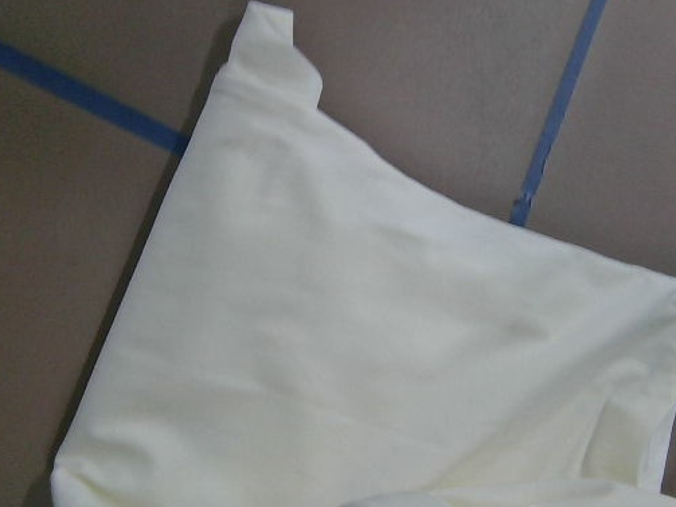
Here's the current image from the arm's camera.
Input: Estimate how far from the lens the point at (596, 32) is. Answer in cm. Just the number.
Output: 36.3
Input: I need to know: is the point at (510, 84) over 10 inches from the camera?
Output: Yes.
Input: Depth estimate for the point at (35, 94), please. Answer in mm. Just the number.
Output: 279
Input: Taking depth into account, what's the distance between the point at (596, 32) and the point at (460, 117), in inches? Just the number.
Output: 4.2
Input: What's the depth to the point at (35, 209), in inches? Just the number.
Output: 11.0
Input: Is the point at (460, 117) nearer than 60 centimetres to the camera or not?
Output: Yes.
